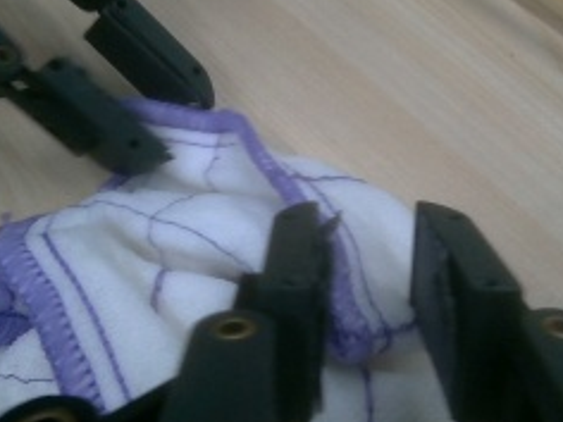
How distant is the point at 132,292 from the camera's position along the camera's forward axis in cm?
9.2

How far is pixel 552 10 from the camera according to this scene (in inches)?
7.29

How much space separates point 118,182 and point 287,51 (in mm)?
78

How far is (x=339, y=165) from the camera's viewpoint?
0.541ft

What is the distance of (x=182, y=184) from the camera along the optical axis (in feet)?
0.485

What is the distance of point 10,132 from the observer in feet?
0.601

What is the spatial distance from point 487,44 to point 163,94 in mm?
116

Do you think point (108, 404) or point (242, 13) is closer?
point (108, 404)

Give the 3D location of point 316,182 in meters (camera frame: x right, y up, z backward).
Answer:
(0.008, 0.007, -0.120)

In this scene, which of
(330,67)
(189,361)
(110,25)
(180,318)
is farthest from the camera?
(330,67)

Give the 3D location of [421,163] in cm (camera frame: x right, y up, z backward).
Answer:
(4.5, 1.5, -16.3)

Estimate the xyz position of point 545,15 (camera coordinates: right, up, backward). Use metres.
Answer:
(0.099, 0.073, -0.187)

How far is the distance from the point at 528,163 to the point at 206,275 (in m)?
0.115

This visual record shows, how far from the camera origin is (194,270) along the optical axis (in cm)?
9.7

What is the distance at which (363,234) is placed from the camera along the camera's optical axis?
10.4 cm

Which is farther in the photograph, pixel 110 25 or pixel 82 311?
pixel 110 25

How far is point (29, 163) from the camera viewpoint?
6.95 inches

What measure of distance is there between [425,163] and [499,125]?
0.030 m

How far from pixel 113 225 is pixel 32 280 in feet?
0.064

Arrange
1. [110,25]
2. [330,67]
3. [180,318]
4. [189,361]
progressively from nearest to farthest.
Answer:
[189,361] < [180,318] < [110,25] < [330,67]

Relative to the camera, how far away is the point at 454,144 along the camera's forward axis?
0.165 meters

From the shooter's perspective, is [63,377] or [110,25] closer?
[63,377]
